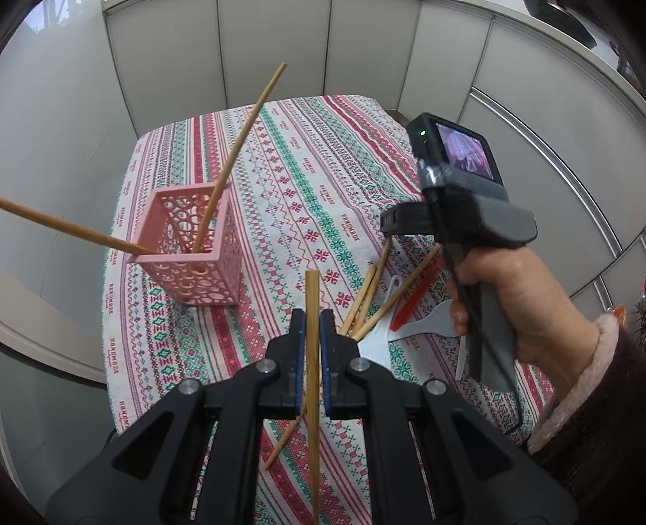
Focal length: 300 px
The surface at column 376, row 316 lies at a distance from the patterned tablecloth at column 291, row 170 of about 244 millimeters.
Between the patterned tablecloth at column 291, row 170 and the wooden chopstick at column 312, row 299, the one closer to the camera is the wooden chopstick.
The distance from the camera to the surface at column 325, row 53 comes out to 740 millimeters.
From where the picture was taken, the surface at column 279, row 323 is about 236 millimeters away.
